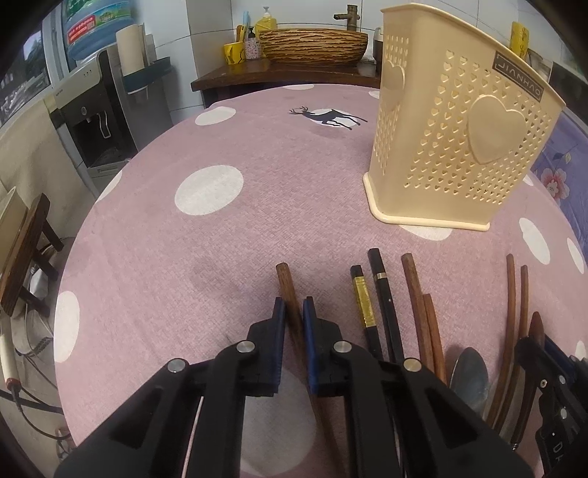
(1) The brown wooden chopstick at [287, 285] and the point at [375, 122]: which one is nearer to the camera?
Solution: The brown wooden chopstick at [287, 285].
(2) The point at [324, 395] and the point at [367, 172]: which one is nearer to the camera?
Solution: The point at [324, 395].
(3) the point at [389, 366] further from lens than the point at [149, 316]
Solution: No.
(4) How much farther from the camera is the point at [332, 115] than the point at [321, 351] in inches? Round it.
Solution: 8 inches.
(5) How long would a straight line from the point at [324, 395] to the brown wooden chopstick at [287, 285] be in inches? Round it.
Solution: 3 inches.
